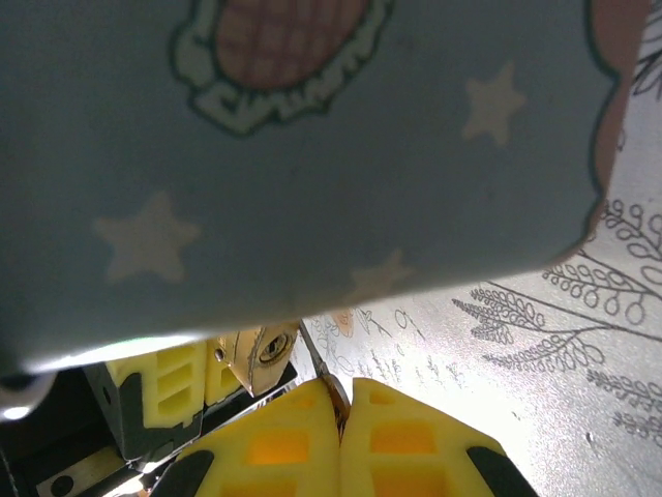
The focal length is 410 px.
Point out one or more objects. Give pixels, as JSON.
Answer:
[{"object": "slim silver-grey key", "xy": [316, 357]}]

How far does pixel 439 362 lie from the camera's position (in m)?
0.11

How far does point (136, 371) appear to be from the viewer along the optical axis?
103 mm

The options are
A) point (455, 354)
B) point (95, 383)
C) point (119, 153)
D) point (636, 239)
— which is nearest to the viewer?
point (119, 153)

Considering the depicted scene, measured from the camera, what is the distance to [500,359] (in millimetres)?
83

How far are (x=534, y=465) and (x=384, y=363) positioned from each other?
0.07 metres

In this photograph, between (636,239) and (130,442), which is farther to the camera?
(130,442)

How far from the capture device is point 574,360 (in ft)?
0.21

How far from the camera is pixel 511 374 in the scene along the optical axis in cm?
8.0

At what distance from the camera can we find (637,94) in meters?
0.05

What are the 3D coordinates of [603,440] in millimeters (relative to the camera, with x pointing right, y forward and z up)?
(43, 63, -30)

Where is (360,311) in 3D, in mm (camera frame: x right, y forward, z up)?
(10, 151, -24)

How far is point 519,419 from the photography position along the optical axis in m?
0.08

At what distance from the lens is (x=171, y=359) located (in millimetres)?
110

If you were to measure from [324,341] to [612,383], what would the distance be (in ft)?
0.52

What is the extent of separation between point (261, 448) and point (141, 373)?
1.94 inches

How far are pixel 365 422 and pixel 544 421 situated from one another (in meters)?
0.03

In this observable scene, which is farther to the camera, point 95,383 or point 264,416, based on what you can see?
point 95,383
